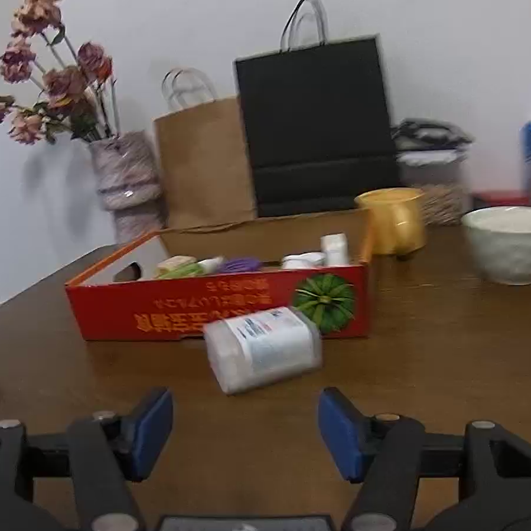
> Horizontal position check: is the brown paper bag at pixel (204, 162) right or left of the black paper bag at pixel (315, 127) in the image?
Left
> Is the width of the printed label smaller than 0.11 m? Yes or no?
Yes
> Would getting the printed label to the brown paper bag at pixel (204, 162) involve moving it closer to the camera or farther from the camera?
Farther
> Is the black paper bag at pixel (315, 127) farther from or closer to the camera than the printed label? State which.
Farther
